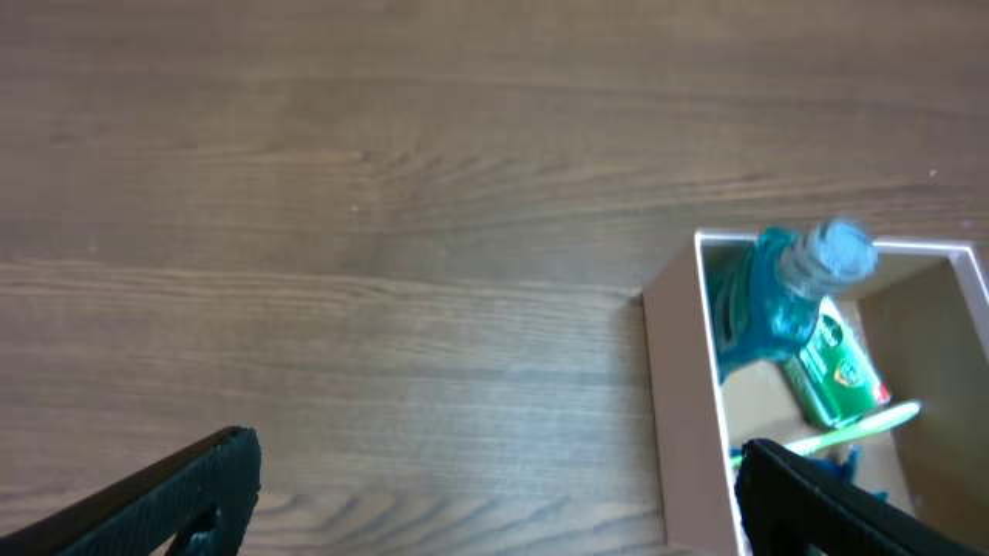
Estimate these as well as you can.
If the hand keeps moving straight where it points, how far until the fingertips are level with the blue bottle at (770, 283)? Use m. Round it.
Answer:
0.17
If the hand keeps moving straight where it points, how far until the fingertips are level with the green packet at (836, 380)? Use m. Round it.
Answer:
0.22
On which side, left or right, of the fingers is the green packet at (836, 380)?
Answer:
right
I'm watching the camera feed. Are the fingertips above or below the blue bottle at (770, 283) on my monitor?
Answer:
below
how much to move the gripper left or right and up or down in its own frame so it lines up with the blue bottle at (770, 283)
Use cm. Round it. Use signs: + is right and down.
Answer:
15, 5
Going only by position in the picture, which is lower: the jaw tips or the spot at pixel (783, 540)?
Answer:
the spot at pixel (783, 540)
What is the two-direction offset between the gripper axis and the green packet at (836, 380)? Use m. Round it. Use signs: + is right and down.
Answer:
0.25, 0.15
